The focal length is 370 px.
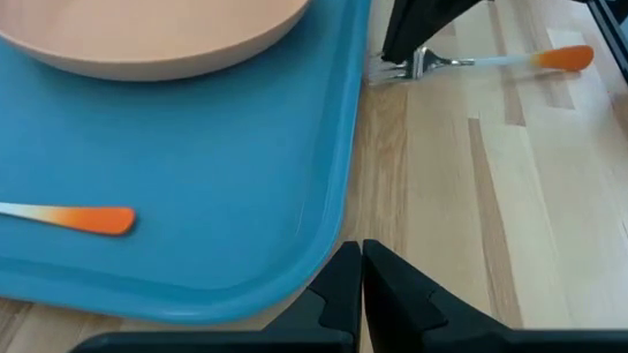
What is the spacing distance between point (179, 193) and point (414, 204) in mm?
141

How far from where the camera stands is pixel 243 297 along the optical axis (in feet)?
0.562

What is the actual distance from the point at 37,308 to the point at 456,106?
0.287 m

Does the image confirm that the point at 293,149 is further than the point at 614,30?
No

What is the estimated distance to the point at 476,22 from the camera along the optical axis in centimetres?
35.7

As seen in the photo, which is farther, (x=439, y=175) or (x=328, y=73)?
(x=328, y=73)

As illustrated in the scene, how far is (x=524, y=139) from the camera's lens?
270mm

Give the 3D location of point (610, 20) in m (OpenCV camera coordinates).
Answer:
(0.307, -0.162, 0.380)

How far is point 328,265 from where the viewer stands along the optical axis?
86 mm

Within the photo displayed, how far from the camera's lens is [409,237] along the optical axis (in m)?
0.214

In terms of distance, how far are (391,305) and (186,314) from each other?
0.401ft

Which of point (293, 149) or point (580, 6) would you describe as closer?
point (293, 149)

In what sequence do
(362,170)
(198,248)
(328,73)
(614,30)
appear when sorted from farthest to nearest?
(614,30), (328,73), (362,170), (198,248)

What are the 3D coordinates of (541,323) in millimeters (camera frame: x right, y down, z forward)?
(121, 78, 190)

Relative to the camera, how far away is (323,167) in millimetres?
231

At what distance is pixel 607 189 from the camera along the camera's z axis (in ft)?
0.815

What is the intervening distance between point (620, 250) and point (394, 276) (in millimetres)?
224

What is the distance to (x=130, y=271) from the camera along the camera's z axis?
0.621 feet

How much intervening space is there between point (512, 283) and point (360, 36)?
0.682 ft

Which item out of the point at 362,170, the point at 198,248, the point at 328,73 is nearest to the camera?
the point at 198,248

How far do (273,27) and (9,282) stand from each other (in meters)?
0.207

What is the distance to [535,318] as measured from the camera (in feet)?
0.628

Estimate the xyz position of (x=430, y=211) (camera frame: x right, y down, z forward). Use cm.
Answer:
(7.1, 2.2, 22.6)
